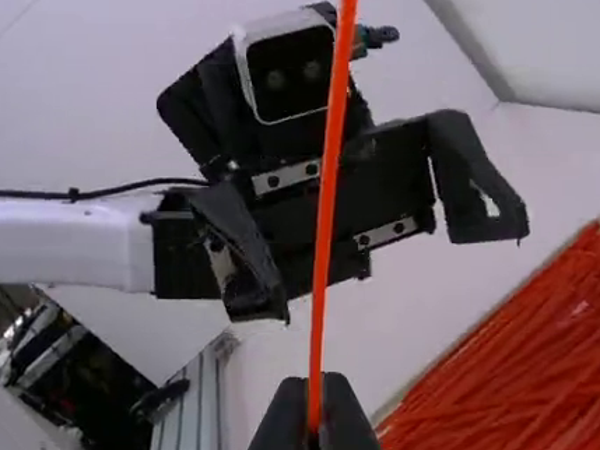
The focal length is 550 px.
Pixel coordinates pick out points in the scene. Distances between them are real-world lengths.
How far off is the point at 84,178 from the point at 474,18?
66.6 centimetres

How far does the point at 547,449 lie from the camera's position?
401 millimetres

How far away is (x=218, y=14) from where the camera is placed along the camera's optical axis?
2.725ft

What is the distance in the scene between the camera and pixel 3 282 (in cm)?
35.5

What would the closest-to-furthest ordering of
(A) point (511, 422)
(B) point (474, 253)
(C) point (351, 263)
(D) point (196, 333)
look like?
(C) point (351, 263)
(A) point (511, 422)
(B) point (474, 253)
(D) point (196, 333)

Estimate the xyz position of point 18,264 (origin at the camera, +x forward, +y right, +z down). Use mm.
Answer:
(349, -177, 25)

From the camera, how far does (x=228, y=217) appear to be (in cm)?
23.1

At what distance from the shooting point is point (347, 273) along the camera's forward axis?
0.28 metres

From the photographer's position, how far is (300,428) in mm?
74

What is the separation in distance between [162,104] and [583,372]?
1.185 feet

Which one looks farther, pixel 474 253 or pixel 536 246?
pixel 474 253

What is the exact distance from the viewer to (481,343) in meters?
0.54

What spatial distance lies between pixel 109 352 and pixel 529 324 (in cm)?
177.7

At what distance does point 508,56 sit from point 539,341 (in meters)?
0.53

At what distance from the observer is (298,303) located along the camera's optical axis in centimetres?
92.9

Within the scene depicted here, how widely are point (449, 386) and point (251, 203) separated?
341 mm

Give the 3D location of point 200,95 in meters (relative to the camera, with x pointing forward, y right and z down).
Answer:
(0.321, -0.058, -0.076)

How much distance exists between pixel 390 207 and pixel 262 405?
55.7cm

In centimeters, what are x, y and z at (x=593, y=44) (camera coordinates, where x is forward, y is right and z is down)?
(63.9, 35.4, -21.8)

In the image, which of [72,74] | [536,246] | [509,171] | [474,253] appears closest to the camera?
[536,246]

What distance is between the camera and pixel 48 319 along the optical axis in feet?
6.27

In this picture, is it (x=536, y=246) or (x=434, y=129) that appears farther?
(x=536, y=246)

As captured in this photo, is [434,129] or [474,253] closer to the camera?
[434,129]
